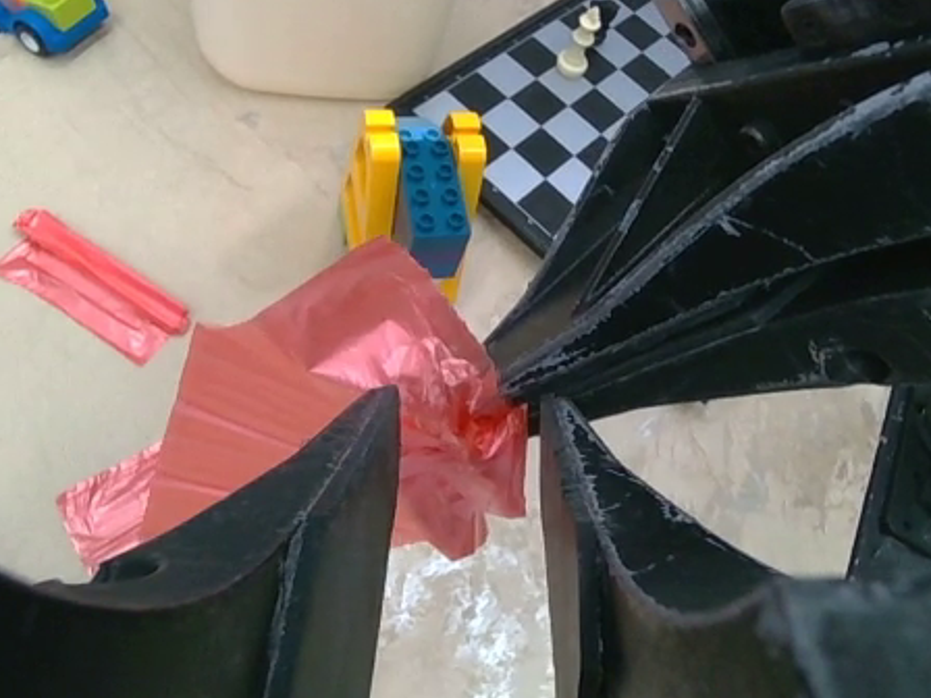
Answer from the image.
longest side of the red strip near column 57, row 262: 0.110 metres.
